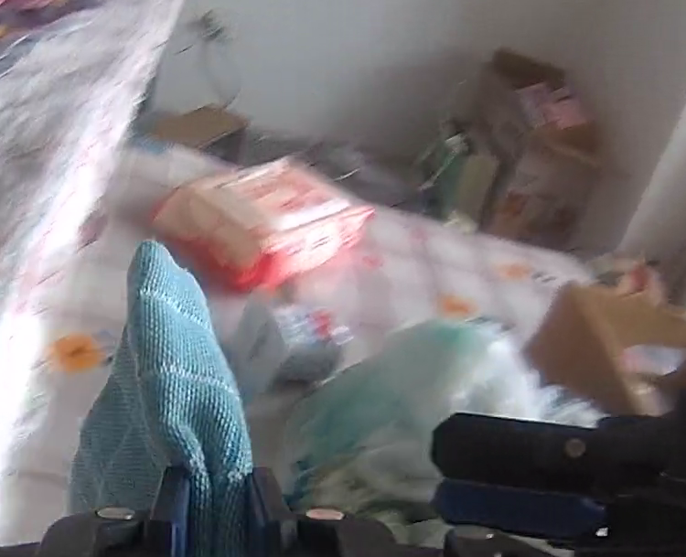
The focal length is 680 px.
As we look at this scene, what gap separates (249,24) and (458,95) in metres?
0.70

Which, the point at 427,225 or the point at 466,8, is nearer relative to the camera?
the point at 427,225

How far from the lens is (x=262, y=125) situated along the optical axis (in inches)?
83.79

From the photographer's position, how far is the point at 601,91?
199.1cm

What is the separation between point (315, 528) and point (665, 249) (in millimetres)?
2017

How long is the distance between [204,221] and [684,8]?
1681 mm

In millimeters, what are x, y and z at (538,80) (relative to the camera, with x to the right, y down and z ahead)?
(663, -649, 2139)

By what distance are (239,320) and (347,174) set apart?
1.53 m

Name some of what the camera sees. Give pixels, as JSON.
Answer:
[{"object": "blue checked towel", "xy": [164, 396]}]

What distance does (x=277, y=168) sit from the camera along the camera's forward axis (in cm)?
67.9

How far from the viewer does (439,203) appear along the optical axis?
2019 mm

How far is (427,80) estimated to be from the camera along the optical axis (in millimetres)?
2122

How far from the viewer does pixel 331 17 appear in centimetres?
196.6

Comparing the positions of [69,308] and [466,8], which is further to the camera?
[466,8]

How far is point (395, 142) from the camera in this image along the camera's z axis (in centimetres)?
222.2

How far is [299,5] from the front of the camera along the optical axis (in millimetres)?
1929

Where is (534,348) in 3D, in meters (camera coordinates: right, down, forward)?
(0.158, 0.055, 0.543)

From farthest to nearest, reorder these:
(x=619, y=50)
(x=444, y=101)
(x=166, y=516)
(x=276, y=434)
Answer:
(x=444, y=101) → (x=619, y=50) → (x=276, y=434) → (x=166, y=516)
